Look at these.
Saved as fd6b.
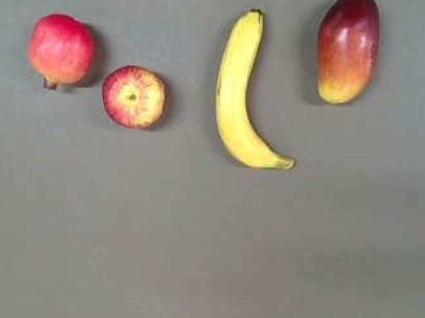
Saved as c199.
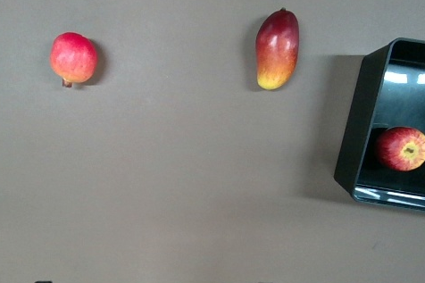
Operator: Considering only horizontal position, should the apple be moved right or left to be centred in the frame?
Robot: left
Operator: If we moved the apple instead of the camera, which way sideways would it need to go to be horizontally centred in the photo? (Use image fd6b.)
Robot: right
